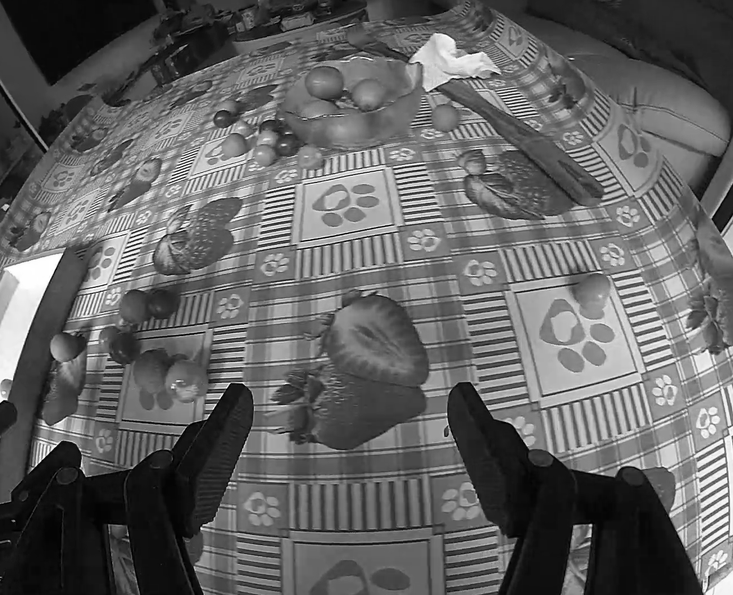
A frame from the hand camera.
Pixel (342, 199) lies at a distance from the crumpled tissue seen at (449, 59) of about 21.1 cm.
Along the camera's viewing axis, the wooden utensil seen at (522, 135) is 24.8 cm out.
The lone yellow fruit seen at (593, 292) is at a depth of 16.3 cm.
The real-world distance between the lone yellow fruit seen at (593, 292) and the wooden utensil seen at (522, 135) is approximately 15.7 cm.
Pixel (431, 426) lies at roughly 15.8 cm from the camera.
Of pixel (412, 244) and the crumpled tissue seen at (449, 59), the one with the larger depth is the crumpled tissue seen at (449, 59).
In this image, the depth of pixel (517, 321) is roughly 17.9 cm.
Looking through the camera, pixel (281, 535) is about 13.8 cm away.
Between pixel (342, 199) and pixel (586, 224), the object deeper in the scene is pixel (342, 199).
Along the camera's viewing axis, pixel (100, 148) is 45.7 cm out.
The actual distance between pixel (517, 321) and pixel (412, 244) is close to 8.0 cm.
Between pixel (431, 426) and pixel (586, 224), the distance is 17.2 cm.
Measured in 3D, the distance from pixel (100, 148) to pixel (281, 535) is 67.2 cm.
